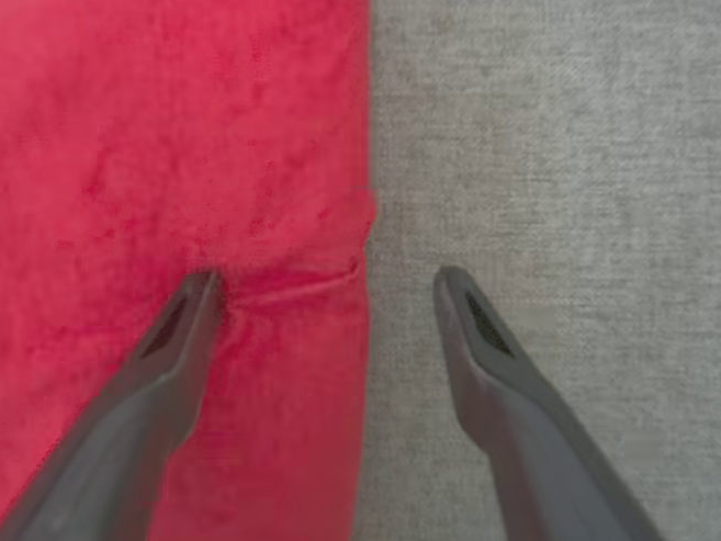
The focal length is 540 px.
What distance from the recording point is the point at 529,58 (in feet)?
0.35

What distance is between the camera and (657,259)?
10.4 cm

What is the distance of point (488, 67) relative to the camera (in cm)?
10.7

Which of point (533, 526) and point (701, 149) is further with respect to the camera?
point (701, 149)

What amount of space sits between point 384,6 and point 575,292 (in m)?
0.07

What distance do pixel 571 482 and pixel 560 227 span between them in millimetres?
53

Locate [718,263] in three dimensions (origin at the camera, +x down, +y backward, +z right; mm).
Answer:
(-1, -102, 67)

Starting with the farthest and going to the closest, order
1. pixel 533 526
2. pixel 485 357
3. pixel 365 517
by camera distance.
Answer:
pixel 365 517
pixel 485 357
pixel 533 526

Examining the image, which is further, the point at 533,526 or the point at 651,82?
the point at 651,82

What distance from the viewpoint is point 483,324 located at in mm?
96

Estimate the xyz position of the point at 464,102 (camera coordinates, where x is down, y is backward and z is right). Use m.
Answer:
(-0.033, -0.107, 0.021)

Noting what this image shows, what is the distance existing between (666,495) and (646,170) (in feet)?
0.20

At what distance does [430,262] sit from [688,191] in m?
0.05

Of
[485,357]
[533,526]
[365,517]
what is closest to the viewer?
[533,526]

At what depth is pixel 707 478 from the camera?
0.334 feet

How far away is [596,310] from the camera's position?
0.10 meters

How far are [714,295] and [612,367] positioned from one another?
0.02 metres

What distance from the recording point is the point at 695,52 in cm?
10.3

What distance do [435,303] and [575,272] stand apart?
28mm

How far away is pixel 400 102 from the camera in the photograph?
4.25 inches

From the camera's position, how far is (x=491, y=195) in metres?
0.11

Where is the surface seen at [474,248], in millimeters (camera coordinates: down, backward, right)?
(-4, -107, 22)
